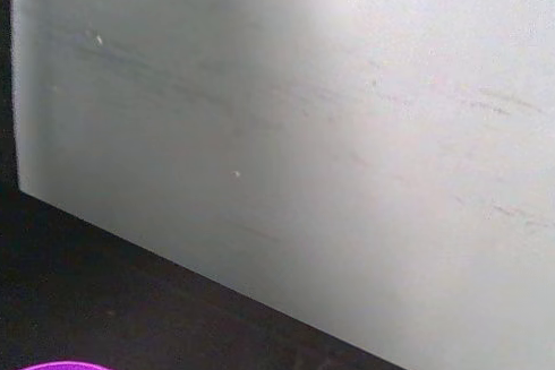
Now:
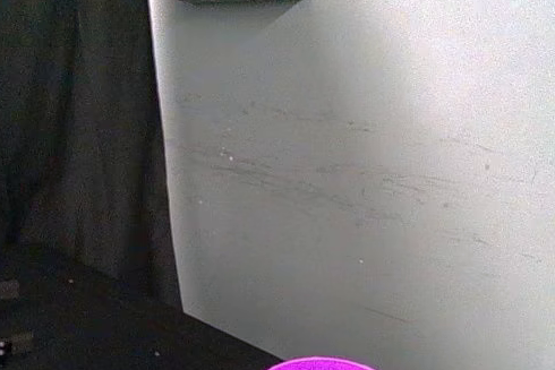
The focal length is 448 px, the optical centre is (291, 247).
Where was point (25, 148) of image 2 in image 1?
out of view
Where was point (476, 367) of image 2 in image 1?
[337, 287]
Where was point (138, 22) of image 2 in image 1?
out of view
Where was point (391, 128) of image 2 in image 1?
[285, 29]
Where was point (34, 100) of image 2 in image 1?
out of view
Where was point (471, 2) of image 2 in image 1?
out of view
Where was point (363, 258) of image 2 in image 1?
[238, 169]
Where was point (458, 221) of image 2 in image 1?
[339, 137]
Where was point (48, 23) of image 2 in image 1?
out of view
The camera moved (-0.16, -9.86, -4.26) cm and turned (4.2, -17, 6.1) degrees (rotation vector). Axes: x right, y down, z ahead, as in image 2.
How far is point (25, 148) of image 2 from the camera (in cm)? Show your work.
In image 1: out of view, so can't triangulate
Estimated depth ~ 85.5 cm
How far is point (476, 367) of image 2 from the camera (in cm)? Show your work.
In image 1: (337, 287)
Lens distortion: small
Without the rotation = (337, 287) rotated by (-4.2, 17, -6.1) degrees = (487, 312)
Disparity in y = 312 - 367 = -55 px
Pixels from centre = 312 - 247 = 65 px
Depth = (focal length * move down - pixels from centre * move ahead) / disparity = (448 * (-9.86) - 65 * (-4.26)) / (-55) = (-4417.28 - (-276.9)) / (-55) = -4140.38 / (-55) = 75.3 cm
